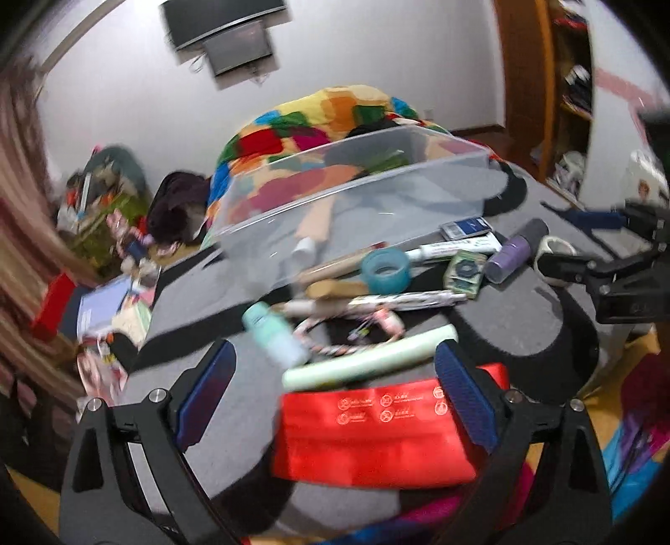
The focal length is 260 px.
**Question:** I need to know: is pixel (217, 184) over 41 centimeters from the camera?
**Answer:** yep

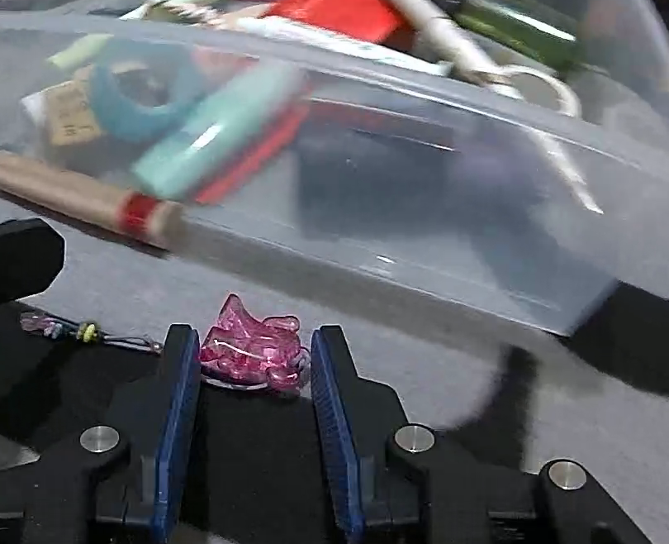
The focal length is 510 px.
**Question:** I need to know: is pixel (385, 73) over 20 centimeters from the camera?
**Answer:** nope

